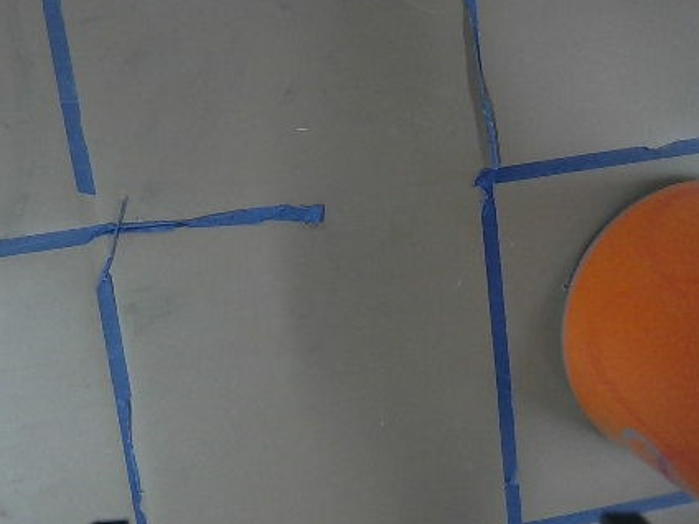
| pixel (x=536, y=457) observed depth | 51 cm |
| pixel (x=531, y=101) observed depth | 48 cm |
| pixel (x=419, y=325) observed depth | 48 cm |
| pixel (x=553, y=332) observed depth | 50 cm |
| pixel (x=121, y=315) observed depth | 45 cm |
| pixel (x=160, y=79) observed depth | 43 cm |
